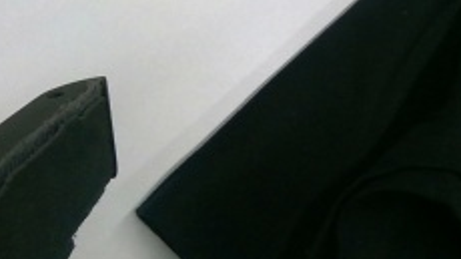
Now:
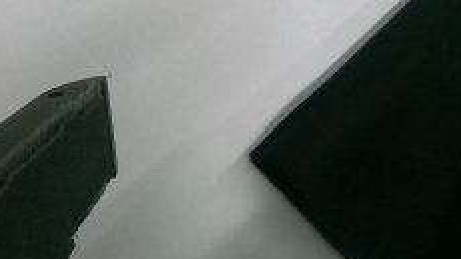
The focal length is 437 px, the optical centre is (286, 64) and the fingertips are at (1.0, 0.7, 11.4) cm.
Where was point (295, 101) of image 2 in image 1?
[175, 167]
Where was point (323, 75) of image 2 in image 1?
[198, 145]
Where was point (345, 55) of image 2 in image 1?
[218, 126]
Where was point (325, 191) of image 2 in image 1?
[195, 236]
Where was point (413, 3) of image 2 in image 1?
[275, 79]
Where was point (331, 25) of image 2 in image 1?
[209, 103]
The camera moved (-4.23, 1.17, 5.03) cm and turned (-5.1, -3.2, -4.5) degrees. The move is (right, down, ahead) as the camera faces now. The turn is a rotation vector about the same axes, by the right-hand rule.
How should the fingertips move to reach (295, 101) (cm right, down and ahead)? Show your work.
In image 1: (175, 167)
Lens distortion: small
Corrected for the turn = (175, 167) rotated by (5.1, 3.2, 4.5) degrees = (196, 118)
Parallax in x = 196 - 295 = -99 px
Pixels from centre = 196 - 286 = -90 px
Depth = (focal length × move right - pixels from centre × move ahead) / parallax = (437 × (-4.23) - (-90) × 5.03) / (-99) = (-1848.51 - (-452.7)) / (-99) = -1395.81 / (-99) = 14.1 cm
Right of the camera = (x - centre x) × depth / focal length = (295 - 286) × 14.1 / 437 = 0.3 cm
Down from the camera = (y - centre y) × depth / focal length = (101 - 64) × 14.1 / 437 = 1.2 cm
Offset = (right, down, depth) - fingertips = (0.3, 1.2, 14.1) - (1.0, 0.7, 11.4) = (-0.7, 0.5, 2.7) cm
Would the fingertips close on that exact spot? no
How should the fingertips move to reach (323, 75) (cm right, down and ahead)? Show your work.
In image 1: (198, 145)
Lens distortion: small
Corrected for the turn = (198, 145) rotated by (5.1, 3.2, 4.5) degrees = (220, 99)
Parallax in x = 220 - 323 = -103 px
Pixels from centre = 220 - 286 = -66 px
Depth = (focal length × move right - pixels from centre × move ahead) / parallax = (437 × (-4.23) - (-66) × 5.03) / (-103) = (-1848.51 - (-331.98)) / (-103) = -1516.53 / (-103) = 14.7 cm
Right of the camera = (x - centre x) × depth / focal length = (323 - 286) × 14.7 / 437 = 1.2 cm
Down from the camera = (y - centre y) × depth / focal length = (75 - 64) × 14.7 / 437 = 0.4 cm
Offset = (right, down, depth) - fingertips = (1.2, 0.4, 14.7) - (1.0, 0.7, 11.4) = (0.2, -0.3, 3.3) cm
Would the fingertips close on that exact spot? no
